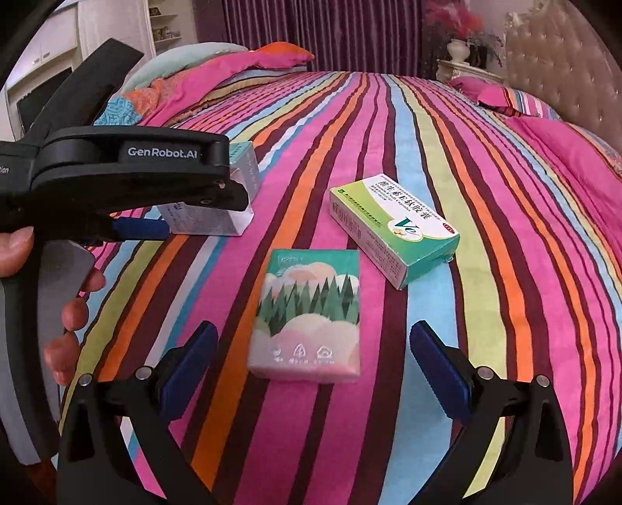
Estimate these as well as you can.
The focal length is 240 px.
[INFO] the tissue pack @ (305, 330) aperture needed: 1.9 inches
[INFO] more distant: the tissue pack @ (305, 330) or the green-and-white box @ (404, 237): the green-and-white box
[INFO] distance from the green-and-white box @ (404, 237) to the tissue pack @ (305, 330): 3.1 inches
